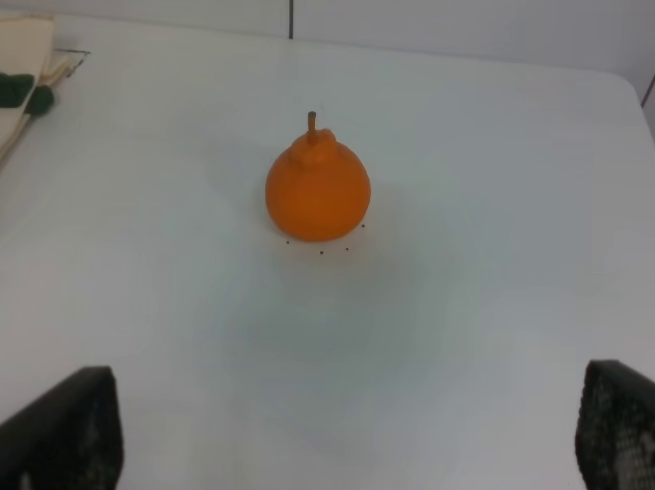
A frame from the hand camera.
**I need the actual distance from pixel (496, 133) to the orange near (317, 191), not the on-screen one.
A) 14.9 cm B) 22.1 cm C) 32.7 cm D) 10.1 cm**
B

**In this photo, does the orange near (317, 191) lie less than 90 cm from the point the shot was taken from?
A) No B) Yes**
B

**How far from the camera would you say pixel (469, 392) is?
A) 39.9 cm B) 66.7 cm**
A

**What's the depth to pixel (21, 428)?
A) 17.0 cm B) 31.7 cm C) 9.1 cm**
C

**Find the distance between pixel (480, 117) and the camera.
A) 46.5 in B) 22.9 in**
B

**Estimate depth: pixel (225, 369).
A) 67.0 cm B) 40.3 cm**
B

